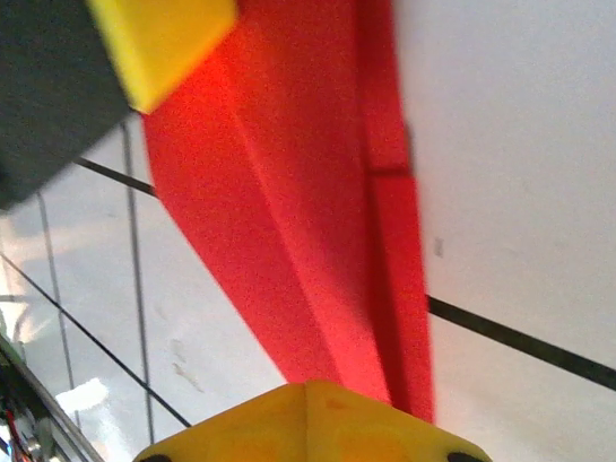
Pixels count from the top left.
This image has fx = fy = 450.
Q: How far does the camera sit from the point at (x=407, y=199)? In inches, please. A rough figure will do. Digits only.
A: 4
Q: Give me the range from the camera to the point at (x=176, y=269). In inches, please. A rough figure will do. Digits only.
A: 6
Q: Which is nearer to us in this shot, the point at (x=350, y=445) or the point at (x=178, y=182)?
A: point at (x=350, y=445)
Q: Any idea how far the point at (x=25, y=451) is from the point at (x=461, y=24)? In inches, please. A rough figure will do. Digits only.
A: 18
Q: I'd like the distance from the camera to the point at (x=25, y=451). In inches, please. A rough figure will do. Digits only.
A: 15
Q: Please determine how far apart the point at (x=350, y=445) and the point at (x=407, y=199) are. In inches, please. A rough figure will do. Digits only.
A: 2
